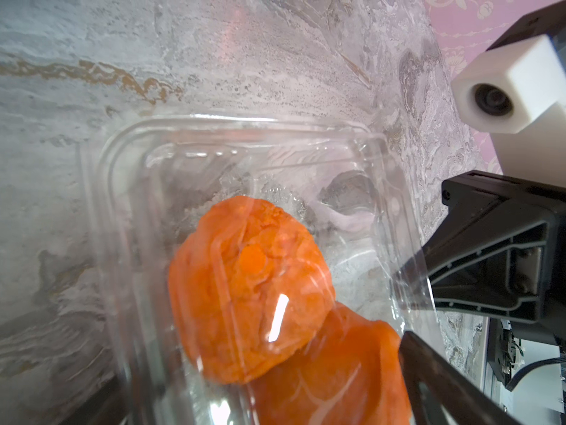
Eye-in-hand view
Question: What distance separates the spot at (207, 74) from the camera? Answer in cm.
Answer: Roughly 14.6 centimeters

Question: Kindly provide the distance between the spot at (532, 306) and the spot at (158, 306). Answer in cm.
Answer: Roughly 21.0 centimeters

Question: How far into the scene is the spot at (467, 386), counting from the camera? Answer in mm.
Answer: Roughly 67 millimeters

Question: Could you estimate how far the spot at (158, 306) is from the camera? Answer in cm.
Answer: Roughly 11.4 centimeters

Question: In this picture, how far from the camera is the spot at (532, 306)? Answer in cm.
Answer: Roughly 14.0 centimeters

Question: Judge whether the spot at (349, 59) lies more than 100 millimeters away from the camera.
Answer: Yes

